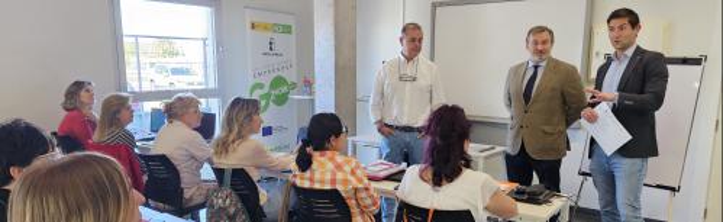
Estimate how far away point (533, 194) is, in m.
2.174
